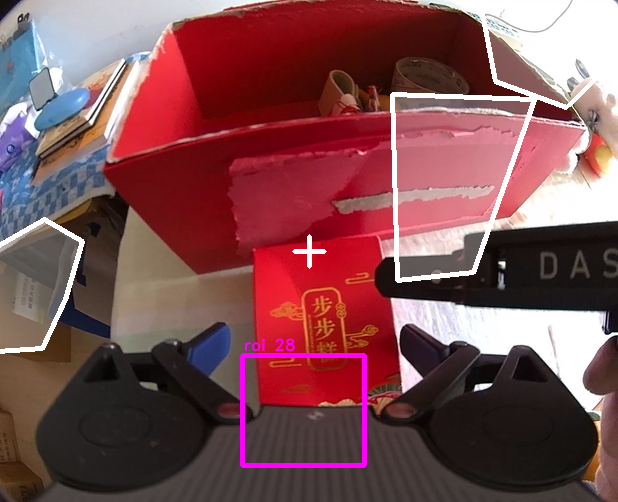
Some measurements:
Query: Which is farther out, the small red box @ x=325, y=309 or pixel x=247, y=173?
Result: Checking the small red box @ x=325, y=309 against pixel x=247, y=173, the farther from the camera turns out to be the small red box @ x=325, y=309.
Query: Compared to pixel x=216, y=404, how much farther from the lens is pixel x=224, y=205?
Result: Pixel x=224, y=205 is farther from the camera than pixel x=216, y=404 by 7.8 cm.
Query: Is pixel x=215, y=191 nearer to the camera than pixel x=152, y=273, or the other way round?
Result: Looking at pixel x=152, y=273 and pixel x=215, y=191, the camera sits closer to pixel x=215, y=191.
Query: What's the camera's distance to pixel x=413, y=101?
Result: Pixel x=413, y=101 appears at a camera distance of 23.8 cm.
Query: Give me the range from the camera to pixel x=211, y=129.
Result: The camera sees pixel x=211, y=129 at a depth of 27.7 cm.
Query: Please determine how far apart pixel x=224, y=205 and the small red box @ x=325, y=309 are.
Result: Pixel x=224, y=205 and the small red box @ x=325, y=309 are 8.0 cm apart.
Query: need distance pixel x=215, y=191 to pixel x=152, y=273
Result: The straight-line distance between pixel x=215, y=191 and pixel x=152, y=273 is 14.6 cm.
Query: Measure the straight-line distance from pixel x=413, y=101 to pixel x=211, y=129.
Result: The straight-line distance between pixel x=413, y=101 and pixel x=211, y=129 is 21.1 cm.
